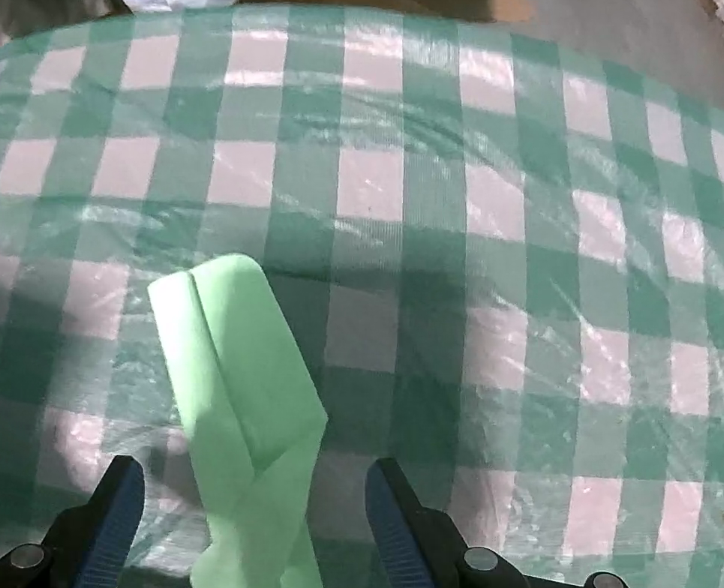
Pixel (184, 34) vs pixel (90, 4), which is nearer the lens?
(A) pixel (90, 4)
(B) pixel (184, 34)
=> B
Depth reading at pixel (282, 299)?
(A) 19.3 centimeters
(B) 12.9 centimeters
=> A
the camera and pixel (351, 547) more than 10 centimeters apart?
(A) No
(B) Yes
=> B
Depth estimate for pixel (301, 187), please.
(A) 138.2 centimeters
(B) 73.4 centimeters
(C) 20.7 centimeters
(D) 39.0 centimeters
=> C
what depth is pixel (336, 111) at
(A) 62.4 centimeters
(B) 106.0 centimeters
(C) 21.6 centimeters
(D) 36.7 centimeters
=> C
